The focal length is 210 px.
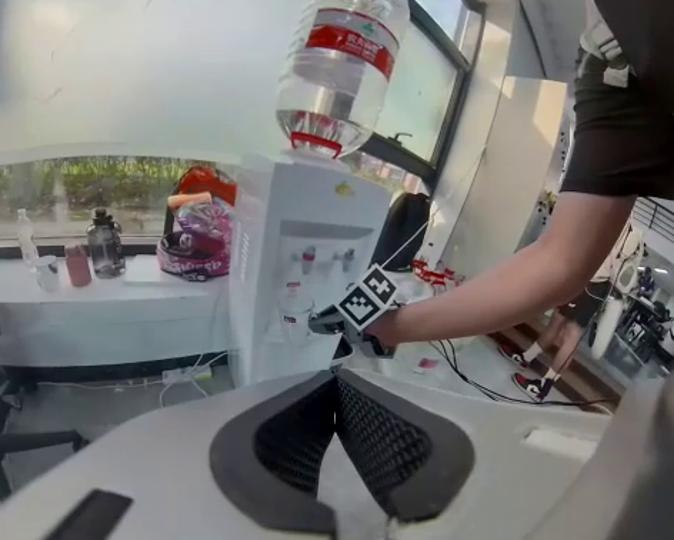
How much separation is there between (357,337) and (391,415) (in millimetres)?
324

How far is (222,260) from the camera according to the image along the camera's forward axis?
27.06 inches

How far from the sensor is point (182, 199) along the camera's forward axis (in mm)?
611

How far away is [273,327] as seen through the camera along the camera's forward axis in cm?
51.2

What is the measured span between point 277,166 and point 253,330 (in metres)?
0.360

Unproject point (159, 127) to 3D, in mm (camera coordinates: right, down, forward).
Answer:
(-674, -529, 572)

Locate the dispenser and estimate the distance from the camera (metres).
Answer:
[307, 250], 0.427 metres

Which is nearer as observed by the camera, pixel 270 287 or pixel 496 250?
pixel 270 287

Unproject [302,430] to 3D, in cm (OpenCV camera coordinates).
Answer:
(-1.4, 6.5, 7.5)

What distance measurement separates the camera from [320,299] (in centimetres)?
57.9

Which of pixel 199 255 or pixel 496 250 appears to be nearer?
pixel 199 255

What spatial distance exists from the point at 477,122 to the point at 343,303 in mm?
1622

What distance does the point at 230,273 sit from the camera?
632mm

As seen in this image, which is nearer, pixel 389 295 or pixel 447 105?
pixel 389 295

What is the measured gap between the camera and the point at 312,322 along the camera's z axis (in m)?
0.443

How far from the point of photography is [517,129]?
0.935m

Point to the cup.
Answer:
(293,323)

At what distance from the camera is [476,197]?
4.014 feet

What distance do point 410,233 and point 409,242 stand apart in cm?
5.1
